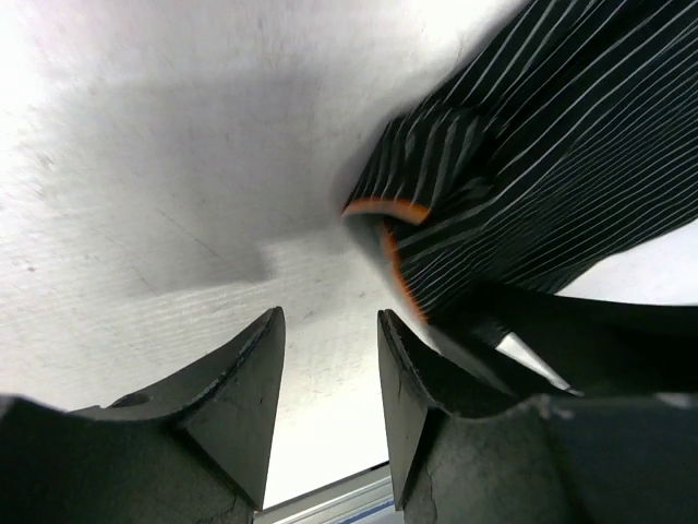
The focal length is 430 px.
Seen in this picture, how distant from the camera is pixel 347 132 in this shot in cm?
13.8

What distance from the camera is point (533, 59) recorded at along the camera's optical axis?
13.6 centimetres

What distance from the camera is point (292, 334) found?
192 mm

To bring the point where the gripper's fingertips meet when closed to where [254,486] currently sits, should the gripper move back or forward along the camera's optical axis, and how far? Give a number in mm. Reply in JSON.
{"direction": "back", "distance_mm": 48}

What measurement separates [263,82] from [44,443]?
10.5cm

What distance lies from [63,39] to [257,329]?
0.272ft

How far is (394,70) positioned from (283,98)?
36 millimetres

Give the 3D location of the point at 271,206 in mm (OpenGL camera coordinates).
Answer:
(-26, 20, -145)

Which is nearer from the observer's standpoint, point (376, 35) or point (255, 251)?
point (376, 35)

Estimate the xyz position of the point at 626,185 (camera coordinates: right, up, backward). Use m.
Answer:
(0.127, 0.037, -0.193)

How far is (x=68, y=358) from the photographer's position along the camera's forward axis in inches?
5.99

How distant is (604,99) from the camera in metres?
0.141

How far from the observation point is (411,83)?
13.6 cm

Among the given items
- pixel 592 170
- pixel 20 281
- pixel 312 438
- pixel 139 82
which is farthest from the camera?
pixel 312 438

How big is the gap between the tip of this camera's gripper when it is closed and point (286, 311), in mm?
37

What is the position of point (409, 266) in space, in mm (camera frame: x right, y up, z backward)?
(25, 0, -171)

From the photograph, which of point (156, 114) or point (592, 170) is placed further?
point (592, 170)

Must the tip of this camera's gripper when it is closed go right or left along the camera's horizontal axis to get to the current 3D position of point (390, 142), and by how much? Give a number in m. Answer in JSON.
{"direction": "right", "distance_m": 0.019}

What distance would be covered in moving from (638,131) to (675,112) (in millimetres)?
17

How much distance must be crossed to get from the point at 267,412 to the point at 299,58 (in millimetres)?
98

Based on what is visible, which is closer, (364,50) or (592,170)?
(364,50)

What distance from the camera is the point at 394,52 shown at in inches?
5.01

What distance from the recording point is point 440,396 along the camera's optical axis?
0.248ft

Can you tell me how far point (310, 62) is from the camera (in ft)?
0.393

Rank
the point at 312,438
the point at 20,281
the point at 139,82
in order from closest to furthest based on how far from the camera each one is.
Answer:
the point at 139,82 < the point at 20,281 < the point at 312,438

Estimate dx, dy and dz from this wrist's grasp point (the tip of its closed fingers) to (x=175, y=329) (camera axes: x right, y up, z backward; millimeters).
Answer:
(-61, -7, -14)
